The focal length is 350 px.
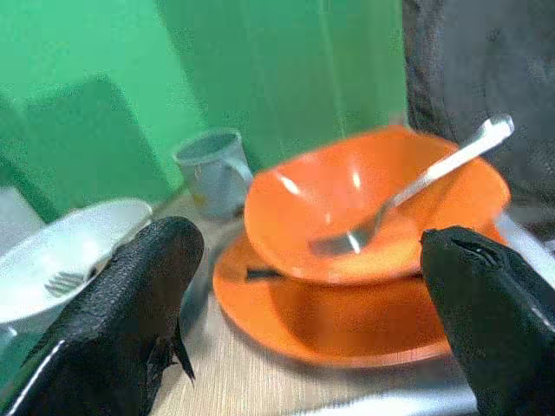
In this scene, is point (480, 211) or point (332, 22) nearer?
point (480, 211)

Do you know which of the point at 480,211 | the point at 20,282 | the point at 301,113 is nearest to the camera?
the point at 480,211

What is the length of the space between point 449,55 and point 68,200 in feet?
1.796

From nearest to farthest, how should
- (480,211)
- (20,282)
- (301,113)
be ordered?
1. (480,211)
2. (20,282)
3. (301,113)

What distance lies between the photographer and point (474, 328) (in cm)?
7.7

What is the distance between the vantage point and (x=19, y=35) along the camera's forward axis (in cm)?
36.2

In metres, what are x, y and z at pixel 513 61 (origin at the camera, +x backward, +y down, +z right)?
(-0.461, -0.194, 0.302)

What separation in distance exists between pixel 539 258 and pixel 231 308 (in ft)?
0.706

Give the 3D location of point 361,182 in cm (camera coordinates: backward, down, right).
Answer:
(-32.4, -2.5, 7.2)

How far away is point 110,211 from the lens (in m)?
0.354

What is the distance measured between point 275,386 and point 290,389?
1.0 centimetres

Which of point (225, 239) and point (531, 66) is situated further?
point (531, 66)

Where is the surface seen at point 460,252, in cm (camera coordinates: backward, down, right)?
(-8.1, 1.0, 4.1)

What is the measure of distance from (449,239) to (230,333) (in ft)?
0.699

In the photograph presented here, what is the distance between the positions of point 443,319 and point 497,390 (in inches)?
0.80

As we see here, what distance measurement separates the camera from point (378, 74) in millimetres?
404

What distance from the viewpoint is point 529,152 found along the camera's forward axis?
21.25 inches

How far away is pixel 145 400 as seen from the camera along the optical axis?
6.8 centimetres

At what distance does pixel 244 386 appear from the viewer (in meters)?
0.231

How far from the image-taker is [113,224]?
0.350 metres

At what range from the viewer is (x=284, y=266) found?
0.742 ft

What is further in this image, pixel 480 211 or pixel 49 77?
pixel 49 77

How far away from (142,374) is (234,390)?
186mm
